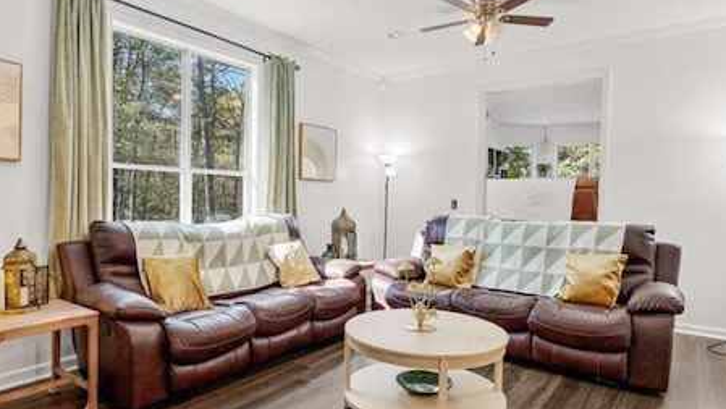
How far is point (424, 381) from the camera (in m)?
2.73
